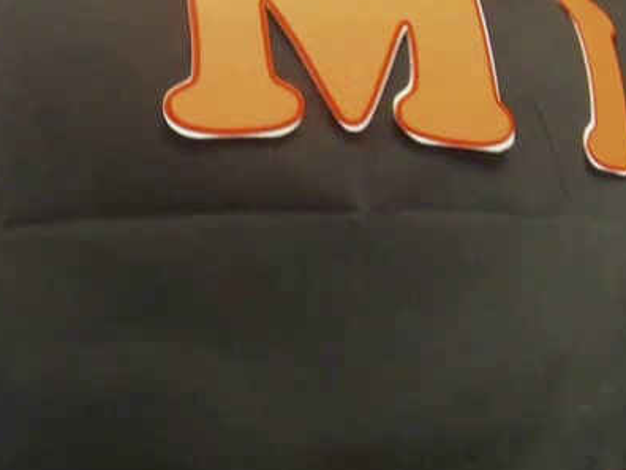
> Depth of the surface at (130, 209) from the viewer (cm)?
42.3 centimetres.
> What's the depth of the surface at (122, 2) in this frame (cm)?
38.2 centimetres.
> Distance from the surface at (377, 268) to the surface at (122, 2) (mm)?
364 millimetres.
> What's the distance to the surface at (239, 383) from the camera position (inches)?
19.7 inches.
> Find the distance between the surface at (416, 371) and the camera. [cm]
57.4 centimetres.
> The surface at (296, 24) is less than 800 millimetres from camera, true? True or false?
True.
